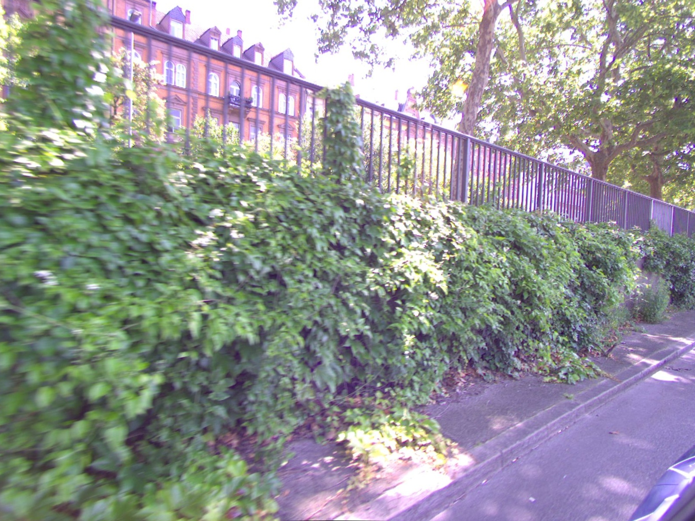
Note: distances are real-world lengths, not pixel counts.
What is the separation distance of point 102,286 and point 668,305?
12666 mm

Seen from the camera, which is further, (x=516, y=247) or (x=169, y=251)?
(x=516, y=247)

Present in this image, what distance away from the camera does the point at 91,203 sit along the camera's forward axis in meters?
1.87

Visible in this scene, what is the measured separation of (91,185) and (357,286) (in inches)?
70.1

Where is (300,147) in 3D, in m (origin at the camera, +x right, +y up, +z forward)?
(-0.35, 0.80, 3.14)

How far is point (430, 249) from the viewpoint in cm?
409

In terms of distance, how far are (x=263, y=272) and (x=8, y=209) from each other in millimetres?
1317

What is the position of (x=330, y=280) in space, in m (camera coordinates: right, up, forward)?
(-0.13, -0.14, 3.18)

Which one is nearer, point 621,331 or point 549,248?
point 549,248

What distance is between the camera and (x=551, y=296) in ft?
16.0

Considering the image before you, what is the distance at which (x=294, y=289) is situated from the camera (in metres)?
2.78

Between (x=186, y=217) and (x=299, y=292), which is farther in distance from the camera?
(x=299, y=292)

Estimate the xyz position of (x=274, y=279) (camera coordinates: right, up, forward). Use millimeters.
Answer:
(-473, -121, 2791)

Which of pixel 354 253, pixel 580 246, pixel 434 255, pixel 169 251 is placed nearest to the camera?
pixel 169 251

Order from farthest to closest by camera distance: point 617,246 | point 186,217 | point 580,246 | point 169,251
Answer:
point 617,246 → point 580,246 → point 186,217 → point 169,251

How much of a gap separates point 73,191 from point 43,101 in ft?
2.45

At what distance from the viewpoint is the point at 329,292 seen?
3095 mm

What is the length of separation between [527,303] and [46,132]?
4.79m

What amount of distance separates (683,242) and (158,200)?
41.7 feet

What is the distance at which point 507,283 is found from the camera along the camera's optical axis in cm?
466

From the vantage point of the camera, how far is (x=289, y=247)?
2.79 meters

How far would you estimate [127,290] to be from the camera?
6.52 feet

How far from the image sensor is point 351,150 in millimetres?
3633
